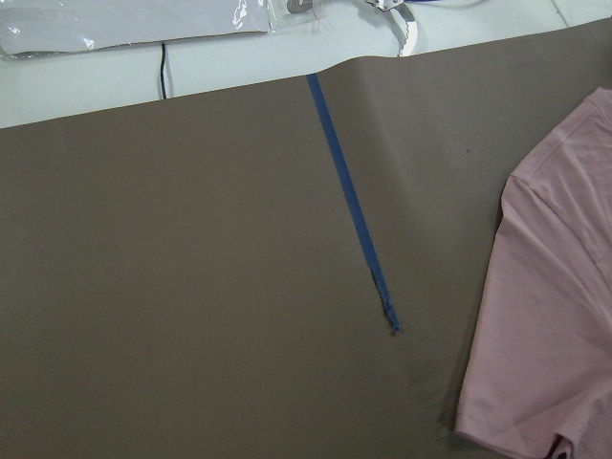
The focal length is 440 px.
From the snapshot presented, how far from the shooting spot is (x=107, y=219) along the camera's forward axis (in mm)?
365

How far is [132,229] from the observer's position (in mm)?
363

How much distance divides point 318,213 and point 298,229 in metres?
0.02

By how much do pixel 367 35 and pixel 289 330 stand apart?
1.395 feet

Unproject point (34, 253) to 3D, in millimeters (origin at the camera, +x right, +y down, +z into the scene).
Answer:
(-214, 17, 350)

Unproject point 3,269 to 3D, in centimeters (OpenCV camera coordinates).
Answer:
(-23.5, 2.9, 34.4)

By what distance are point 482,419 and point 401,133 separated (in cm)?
25.1

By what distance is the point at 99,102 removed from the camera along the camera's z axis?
0.52 meters

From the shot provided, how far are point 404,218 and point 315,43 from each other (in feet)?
1.01

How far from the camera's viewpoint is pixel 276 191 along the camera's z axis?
0.39 meters

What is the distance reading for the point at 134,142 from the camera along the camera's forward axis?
1.284 ft

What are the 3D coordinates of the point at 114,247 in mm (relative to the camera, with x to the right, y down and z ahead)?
(-154, 12, 357)

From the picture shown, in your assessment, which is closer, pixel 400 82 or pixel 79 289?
pixel 79 289

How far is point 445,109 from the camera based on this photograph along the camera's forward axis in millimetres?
430

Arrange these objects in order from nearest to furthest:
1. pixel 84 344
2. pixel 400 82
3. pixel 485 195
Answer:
pixel 84 344 < pixel 485 195 < pixel 400 82

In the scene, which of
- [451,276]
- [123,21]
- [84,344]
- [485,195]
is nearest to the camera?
[84,344]

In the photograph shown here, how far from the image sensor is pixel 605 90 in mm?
454

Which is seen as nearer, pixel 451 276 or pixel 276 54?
pixel 451 276

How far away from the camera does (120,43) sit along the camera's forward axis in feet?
1.80

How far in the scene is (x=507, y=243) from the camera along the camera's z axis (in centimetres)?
38.5

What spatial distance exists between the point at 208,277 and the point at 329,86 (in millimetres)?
215

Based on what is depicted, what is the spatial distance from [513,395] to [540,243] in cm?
13.2
